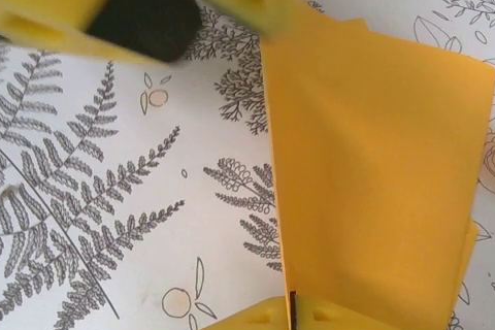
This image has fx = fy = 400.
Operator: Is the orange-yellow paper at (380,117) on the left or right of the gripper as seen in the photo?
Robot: Right
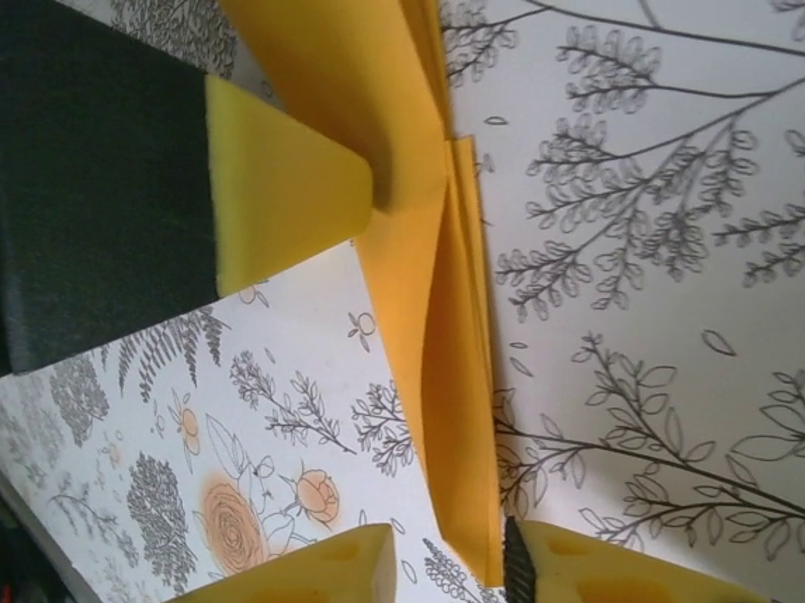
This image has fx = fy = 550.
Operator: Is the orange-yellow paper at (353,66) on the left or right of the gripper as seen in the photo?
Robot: Left
